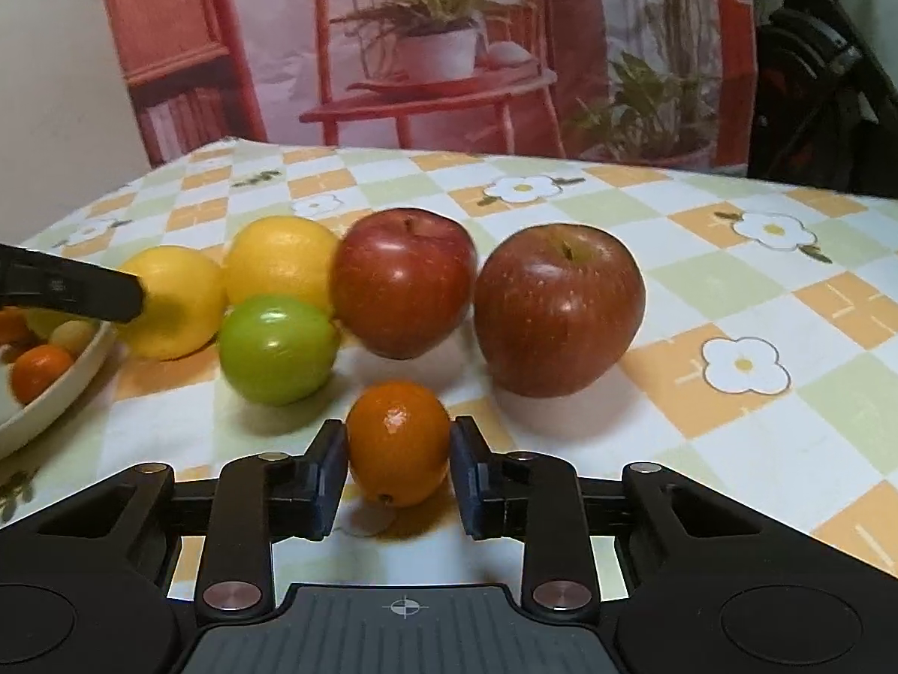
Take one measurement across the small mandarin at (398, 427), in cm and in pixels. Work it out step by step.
Physical size ≈ 3.4 cm
Edge pixels: (393, 509), (401, 381)
Size in pixels = √((401 − 393)² + (509 − 381)²) = 128 px
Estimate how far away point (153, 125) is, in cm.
84.5
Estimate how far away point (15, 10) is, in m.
0.914
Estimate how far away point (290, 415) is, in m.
0.225
